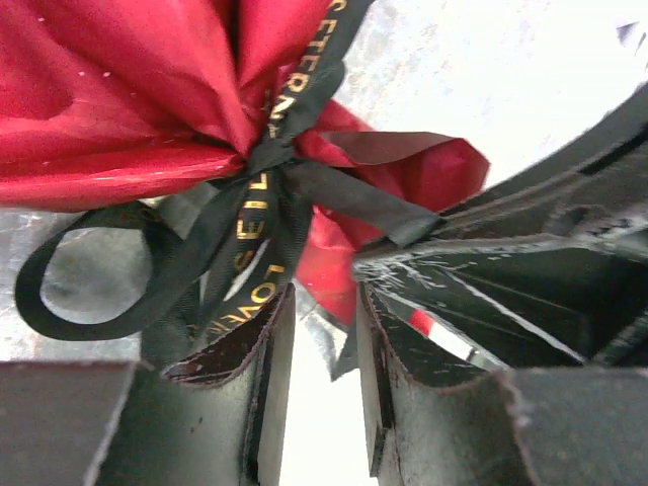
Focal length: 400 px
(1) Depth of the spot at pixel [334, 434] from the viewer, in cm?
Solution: 23.6 cm or so.
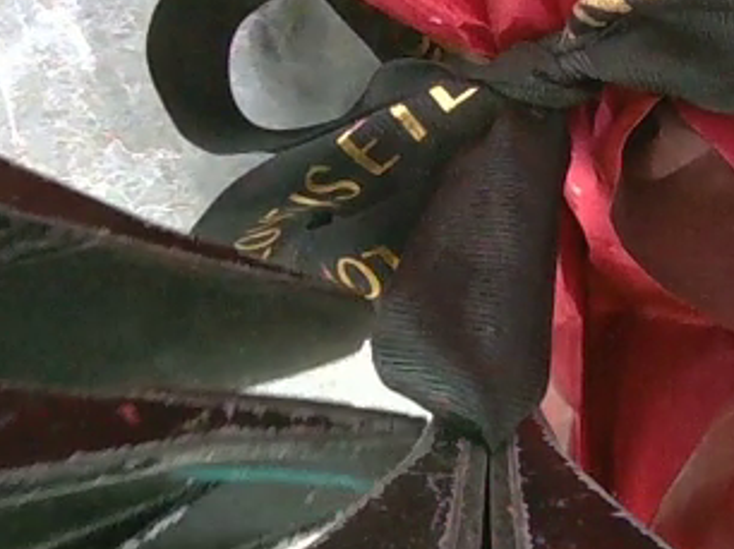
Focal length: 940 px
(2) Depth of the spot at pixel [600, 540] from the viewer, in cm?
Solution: 8.2 cm or so.
